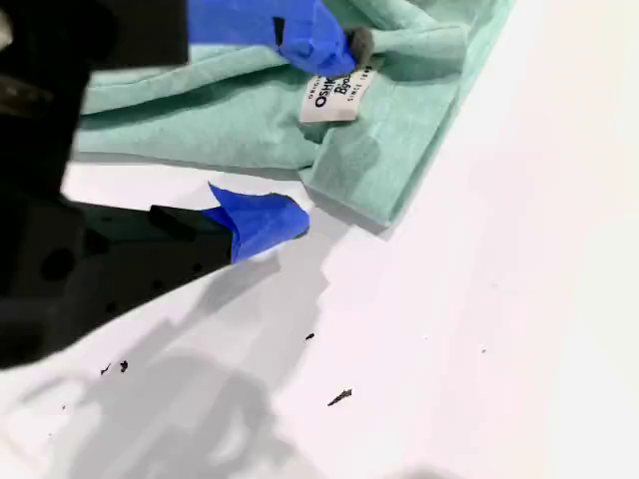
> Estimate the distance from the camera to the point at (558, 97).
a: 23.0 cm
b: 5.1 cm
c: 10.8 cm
c
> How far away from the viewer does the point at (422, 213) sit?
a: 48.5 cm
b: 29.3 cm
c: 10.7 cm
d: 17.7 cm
c
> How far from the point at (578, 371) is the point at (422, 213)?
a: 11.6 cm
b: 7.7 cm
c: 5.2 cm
c
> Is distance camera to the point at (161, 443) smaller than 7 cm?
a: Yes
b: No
b
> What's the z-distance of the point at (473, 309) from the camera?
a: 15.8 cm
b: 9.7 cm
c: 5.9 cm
b
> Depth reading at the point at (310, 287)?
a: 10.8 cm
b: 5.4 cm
a
